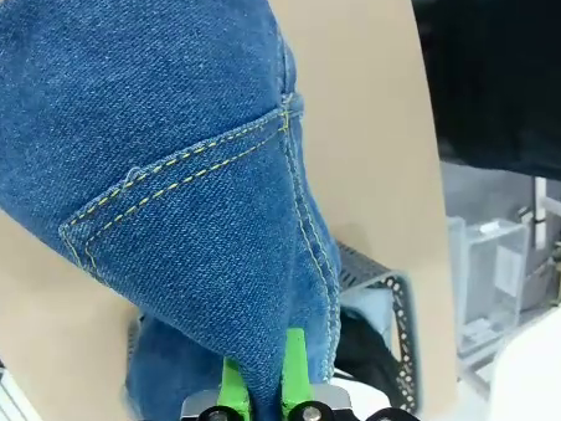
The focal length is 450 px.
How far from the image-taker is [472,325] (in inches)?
75.01

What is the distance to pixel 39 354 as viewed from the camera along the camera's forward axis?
0.454m

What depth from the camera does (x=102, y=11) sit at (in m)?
0.104

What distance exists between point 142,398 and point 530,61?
548 mm

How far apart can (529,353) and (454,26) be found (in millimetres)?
627

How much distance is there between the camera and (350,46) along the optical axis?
48.4cm

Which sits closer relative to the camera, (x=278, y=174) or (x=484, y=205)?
(x=278, y=174)

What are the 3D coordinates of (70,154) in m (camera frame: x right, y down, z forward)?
(-0.053, -0.015, 0.106)

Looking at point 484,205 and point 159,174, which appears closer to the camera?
point 159,174

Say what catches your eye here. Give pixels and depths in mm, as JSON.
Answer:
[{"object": "denim", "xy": [163, 188], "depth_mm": 109}]

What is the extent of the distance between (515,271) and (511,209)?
0.280m

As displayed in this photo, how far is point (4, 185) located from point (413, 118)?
49.8 cm

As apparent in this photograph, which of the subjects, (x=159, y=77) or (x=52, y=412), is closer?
(x=159, y=77)

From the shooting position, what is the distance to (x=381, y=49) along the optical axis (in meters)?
0.496

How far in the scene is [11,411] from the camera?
0.595m

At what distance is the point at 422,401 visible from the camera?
1.631ft

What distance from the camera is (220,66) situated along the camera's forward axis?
0.388ft

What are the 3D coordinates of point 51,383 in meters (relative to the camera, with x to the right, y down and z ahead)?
(-0.277, 0.201, 0.467)
